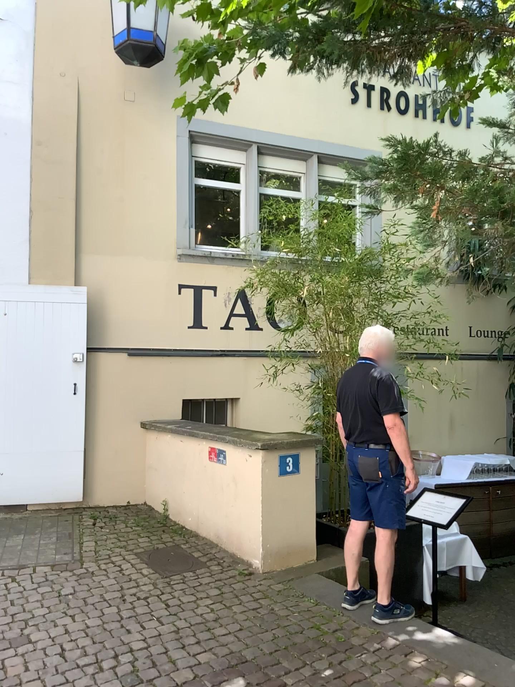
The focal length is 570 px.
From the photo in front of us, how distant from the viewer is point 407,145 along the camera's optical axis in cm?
220

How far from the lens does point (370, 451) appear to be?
3424 millimetres

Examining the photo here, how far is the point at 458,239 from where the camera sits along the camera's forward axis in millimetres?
2459

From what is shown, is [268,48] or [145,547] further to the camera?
[145,547]

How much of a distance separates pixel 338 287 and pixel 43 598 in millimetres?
3160

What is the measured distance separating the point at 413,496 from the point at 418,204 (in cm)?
189

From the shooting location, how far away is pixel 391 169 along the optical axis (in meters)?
2.31

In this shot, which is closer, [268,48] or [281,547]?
[268,48]

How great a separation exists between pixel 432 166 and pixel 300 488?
2812 mm

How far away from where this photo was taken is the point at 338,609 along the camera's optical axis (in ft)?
11.6

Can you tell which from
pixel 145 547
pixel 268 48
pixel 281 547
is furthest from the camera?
pixel 145 547

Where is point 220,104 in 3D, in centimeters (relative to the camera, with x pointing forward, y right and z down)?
(447, -30, -185)

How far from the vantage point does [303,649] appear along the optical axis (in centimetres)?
302

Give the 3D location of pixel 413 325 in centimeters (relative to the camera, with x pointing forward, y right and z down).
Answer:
(499, 135, -15)

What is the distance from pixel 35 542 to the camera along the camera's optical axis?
15.2 feet

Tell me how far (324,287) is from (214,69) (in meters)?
1.93

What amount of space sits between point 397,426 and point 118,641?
6.41 feet

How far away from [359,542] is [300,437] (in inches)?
42.5

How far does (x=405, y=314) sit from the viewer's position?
16.1ft

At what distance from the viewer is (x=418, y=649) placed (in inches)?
117

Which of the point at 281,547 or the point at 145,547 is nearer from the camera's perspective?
the point at 281,547

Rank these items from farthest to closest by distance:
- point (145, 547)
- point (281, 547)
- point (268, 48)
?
point (145, 547) > point (281, 547) > point (268, 48)

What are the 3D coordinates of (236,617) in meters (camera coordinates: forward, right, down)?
(3.40, -0.13, 1.64)
